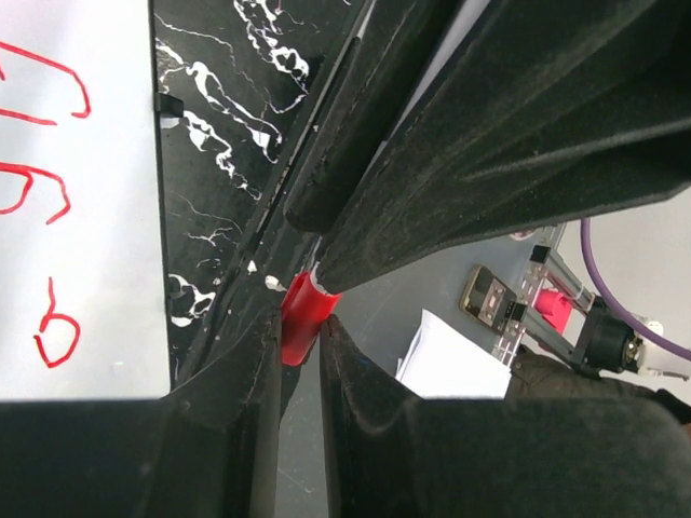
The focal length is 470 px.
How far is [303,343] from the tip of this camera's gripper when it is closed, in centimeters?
1.1

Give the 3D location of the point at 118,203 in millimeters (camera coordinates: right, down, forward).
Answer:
(-148, -36, 293)

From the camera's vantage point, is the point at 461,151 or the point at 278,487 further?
the point at 278,487

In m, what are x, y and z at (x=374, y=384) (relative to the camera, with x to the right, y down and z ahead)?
(0.005, 0.023, 0.087)

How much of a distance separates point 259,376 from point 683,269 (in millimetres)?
2295

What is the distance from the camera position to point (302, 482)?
537mm

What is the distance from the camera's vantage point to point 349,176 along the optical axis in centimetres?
9.8

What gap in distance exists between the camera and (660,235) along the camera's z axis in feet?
6.648

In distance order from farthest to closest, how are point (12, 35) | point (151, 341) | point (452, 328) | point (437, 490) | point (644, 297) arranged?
point (644, 297) > point (452, 328) > point (151, 341) > point (12, 35) > point (437, 490)

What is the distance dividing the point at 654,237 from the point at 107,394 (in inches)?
89.17

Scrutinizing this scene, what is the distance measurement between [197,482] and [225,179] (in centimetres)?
38.0

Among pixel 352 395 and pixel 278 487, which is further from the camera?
pixel 278 487

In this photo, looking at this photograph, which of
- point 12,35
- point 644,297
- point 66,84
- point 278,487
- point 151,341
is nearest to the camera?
point 12,35

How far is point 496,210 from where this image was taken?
10.5 cm

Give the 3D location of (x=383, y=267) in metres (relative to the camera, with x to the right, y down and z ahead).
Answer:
(0.008, 0.002, 0.106)

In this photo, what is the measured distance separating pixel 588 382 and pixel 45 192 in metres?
1.109

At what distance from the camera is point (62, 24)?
24.2 cm

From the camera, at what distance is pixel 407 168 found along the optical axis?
0.080 m

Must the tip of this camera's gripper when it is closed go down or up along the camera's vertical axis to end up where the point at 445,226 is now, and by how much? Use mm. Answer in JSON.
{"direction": "up", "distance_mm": 26}

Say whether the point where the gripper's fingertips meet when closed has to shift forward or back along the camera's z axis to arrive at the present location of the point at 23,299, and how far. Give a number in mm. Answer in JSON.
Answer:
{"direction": "forward", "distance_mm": 82}

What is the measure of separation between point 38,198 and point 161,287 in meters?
0.123

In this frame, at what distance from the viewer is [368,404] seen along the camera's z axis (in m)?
0.076

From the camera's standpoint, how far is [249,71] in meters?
0.400

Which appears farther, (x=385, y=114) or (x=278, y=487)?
(x=278, y=487)

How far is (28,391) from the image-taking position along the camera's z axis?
0.778 ft

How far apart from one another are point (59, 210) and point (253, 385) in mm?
224

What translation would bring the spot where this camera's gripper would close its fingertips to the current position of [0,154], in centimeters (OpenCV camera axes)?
(-15.4, -7.0, 6.5)
